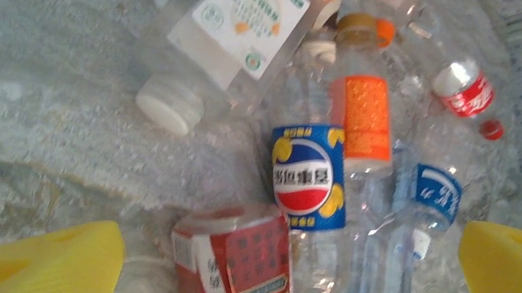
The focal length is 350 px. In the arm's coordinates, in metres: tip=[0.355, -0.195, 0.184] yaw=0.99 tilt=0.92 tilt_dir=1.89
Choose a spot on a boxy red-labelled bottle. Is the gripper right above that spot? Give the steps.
Boxy red-labelled bottle: pixel (233, 260)
Spot straight below the gripper: (125, 213)
Offset right in the image ≈ 0.043 m
Offset up in the image ≈ -0.023 m
Image right, in the arm's axes = (cos(yaw), sin(yaw)) = (cos(0.99), sin(0.99)) = (0.549, 0.836)
Image up, in the arm's axes = (-sin(yaw), cos(yaw)) = (-0.836, 0.549)
Move = offset right × image right + offset up × image up = 0.043 × (0.549, 0.836) + (-0.023) × (-0.836, 0.549) = (0.043, 0.023) m
New position = tip + move = (0.355, -0.195) + (0.043, 0.023) = (0.398, -0.172) m
Length of the move = √(0.043² + 0.023²) = 0.049 m
Lined up (within 0.02 m)? 0.049 ≥ 0.02, so no
